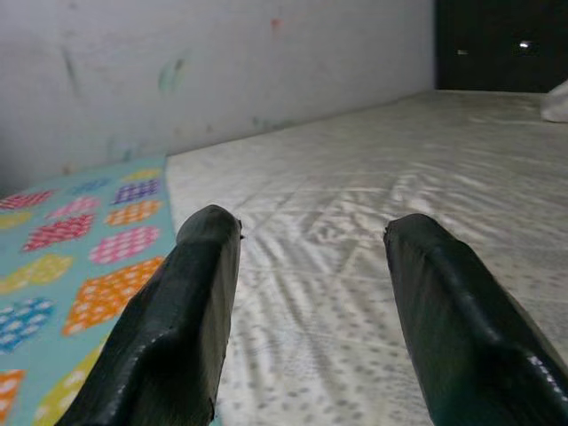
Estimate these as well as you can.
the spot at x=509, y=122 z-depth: 98.8 cm
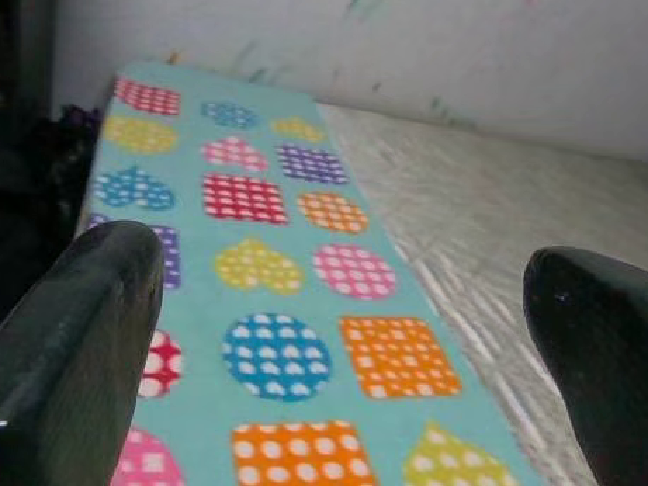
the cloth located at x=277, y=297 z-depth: 76.6 cm
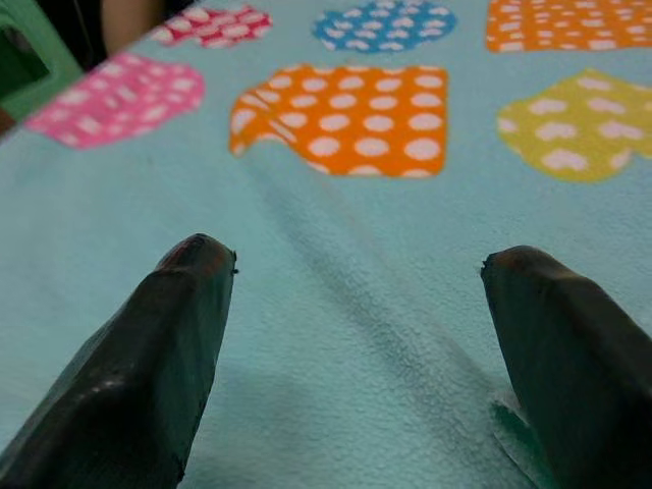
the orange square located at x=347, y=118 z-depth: 26.1 cm
